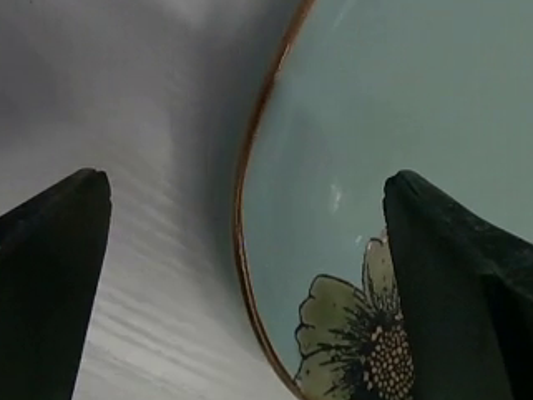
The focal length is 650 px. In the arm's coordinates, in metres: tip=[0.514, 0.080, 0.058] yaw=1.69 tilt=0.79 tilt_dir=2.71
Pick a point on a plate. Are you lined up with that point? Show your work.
Plate: at (493, 42)
Where the gripper would land if it went straight down: (193, 138)
Offset right in the picture ≈ 0.108 m
Offset up in the picture ≈ 0.019 m
Picture right, in the arm's axes = (cos(yaw), sin(yaw)) = (cos(1.69), sin(1.69)) = (-0.119, 0.993)
Picture up, in the arm's axes = (-sin(yaw), cos(yaw)) = (-0.993, -0.119)
Move = offset right × picture right + offset up × picture up = 0.108 × (-0.119, 0.993) + 0.019 × (-0.993, -0.119) = (-0.032, 0.105) m
Target = tip + move = (0.514, 0.080) + (-0.032, 0.105) = (0.482, 0.185) m
Length of the move = √((-0.032)² + 0.105²) = 0.110 m
Lined up (within 0.02 m)? 0.110 ≥ 0.02, so no
